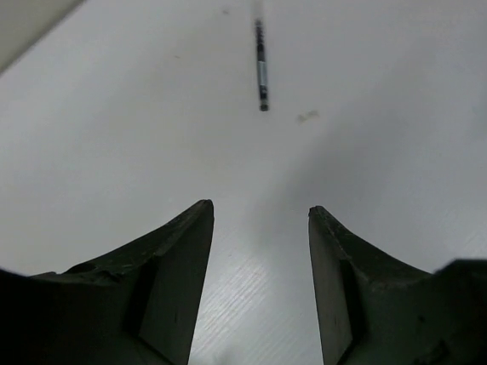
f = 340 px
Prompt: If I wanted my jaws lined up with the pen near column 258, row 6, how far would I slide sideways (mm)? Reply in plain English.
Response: Measured left/right from the fingertips, the pen near column 258, row 6 sits 14 mm to the left.

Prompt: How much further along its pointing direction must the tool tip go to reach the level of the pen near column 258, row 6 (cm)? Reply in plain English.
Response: Measured along the approach axis, the fingertips are short of the pen near column 258, row 6 by 33.7 cm.

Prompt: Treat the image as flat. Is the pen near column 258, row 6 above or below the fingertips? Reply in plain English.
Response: In the image, the pen near column 258, row 6 is above the fingertips.

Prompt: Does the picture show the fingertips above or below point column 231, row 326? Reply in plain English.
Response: In the picture, the fingertips are above point column 231, row 326.

